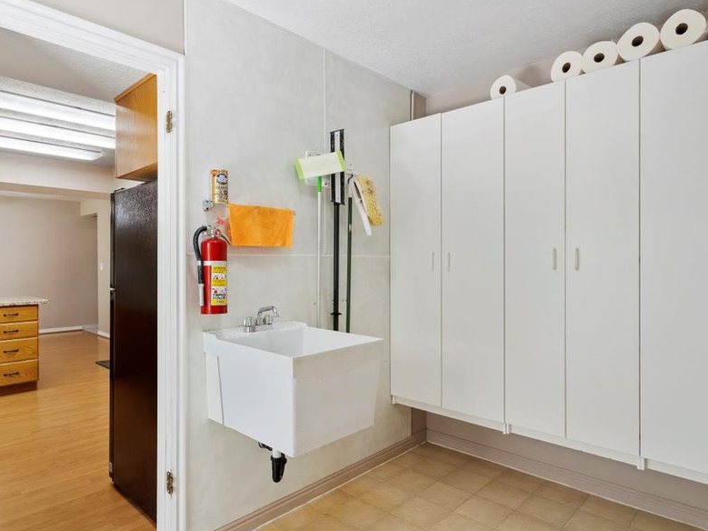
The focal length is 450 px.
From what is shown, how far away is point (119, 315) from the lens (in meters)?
2.63

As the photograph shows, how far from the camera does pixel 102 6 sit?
1.73 meters

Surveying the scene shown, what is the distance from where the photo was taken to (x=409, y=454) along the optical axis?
3.15 meters

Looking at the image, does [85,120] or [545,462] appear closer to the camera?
[545,462]

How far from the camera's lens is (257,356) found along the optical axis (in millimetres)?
1770

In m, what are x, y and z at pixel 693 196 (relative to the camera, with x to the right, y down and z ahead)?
(1.45, -0.29, 1.96)

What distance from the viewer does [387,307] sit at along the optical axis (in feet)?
10.1

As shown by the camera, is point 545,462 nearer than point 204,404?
No

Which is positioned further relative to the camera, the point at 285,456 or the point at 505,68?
the point at 505,68

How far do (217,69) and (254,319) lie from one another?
1199 millimetres

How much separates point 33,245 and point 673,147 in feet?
30.3

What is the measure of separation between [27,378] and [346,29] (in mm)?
4614

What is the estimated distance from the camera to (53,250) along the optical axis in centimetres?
817

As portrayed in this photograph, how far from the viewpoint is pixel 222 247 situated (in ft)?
6.38

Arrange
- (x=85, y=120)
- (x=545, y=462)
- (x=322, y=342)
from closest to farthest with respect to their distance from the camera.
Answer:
(x=322, y=342) < (x=545, y=462) < (x=85, y=120)

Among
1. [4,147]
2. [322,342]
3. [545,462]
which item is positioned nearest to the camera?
[322,342]

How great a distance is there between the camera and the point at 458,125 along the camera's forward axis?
270 centimetres

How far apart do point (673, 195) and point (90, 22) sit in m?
2.50

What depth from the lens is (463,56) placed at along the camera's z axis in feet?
8.98

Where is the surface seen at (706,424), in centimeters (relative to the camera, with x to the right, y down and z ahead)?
(148, 67, 193)

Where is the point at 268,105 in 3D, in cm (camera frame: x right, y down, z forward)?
(-44, -83, 233)

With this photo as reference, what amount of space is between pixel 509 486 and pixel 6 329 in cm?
480

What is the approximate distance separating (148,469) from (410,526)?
53.8 inches
